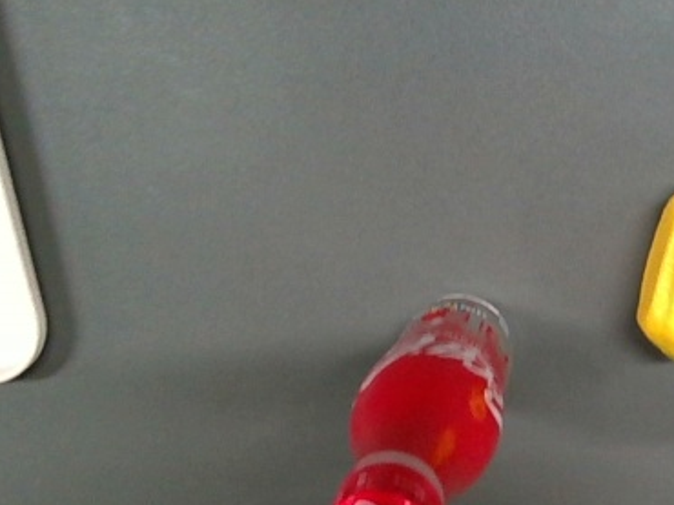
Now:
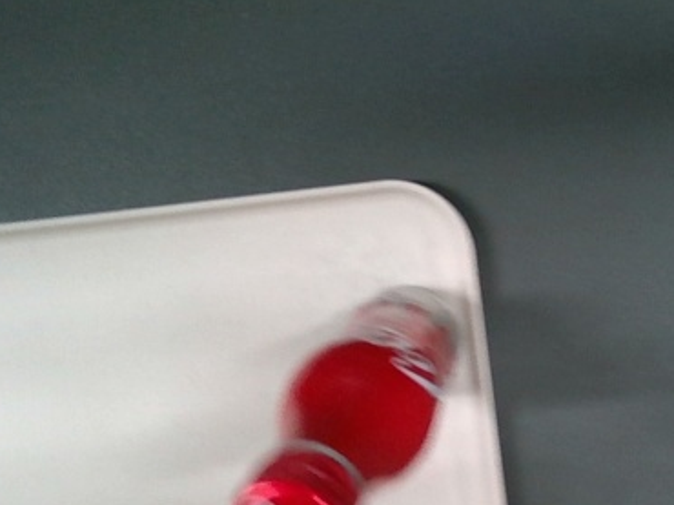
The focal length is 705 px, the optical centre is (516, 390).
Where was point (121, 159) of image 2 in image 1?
out of view
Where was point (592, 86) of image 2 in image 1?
out of view
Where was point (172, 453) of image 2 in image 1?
out of view
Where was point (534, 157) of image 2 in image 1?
out of view
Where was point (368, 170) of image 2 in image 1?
out of view
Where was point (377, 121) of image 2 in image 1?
out of view
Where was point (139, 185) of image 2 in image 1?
out of view
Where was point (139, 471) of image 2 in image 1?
out of view
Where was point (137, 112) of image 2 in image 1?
out of view
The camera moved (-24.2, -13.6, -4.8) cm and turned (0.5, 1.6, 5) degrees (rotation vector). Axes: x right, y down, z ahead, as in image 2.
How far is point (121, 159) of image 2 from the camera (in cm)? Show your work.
Match in image 1: out of view, so can't triangulate
Estimated depth ≈ 30.8 cm
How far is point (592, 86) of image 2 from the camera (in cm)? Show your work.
Match in image 1: out of view, so can't triangulate
Estimated depth ≈ 30.5 cm
